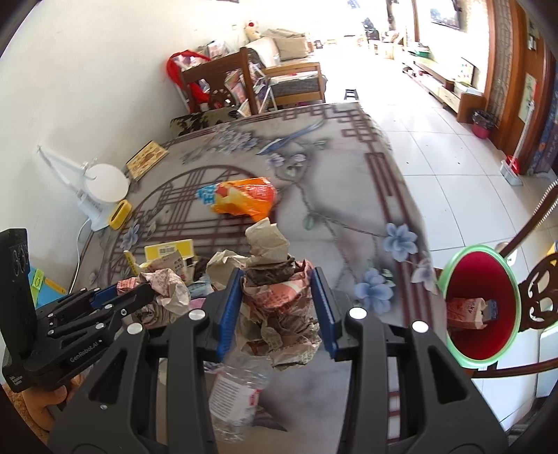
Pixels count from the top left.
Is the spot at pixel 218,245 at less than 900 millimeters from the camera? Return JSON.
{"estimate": true}
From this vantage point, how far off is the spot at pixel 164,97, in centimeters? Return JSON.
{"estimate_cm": 90.5}
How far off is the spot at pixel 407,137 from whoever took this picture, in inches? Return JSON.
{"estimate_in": 60.2}
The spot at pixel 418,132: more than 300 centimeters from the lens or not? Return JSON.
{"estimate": false}
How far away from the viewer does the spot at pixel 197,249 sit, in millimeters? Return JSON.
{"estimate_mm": 368}
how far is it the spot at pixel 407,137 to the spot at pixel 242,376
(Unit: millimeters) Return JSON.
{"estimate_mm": 1992}
